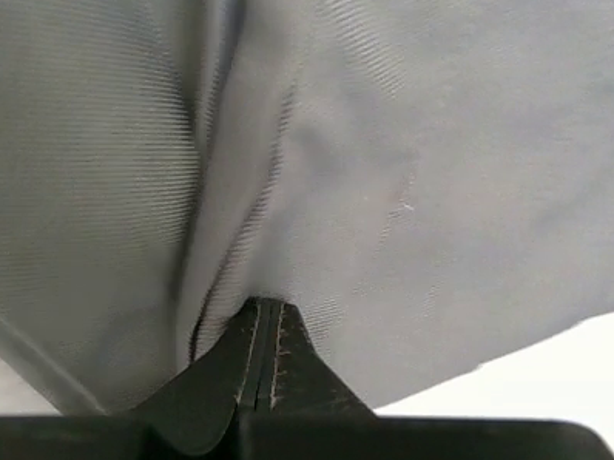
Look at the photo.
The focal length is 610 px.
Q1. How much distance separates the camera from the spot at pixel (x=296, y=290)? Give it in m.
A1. 0.159 meters.

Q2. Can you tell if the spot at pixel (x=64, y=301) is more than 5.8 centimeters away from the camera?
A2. Yes.

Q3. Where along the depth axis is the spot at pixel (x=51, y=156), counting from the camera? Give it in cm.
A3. 12.1 centimeters.

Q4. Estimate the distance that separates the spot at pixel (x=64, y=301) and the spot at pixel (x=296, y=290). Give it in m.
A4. 0.058 meters.

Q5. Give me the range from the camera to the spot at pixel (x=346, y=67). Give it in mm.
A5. 142 millimeters.

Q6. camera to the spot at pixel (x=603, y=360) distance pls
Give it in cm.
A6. 26.9 centimeters.

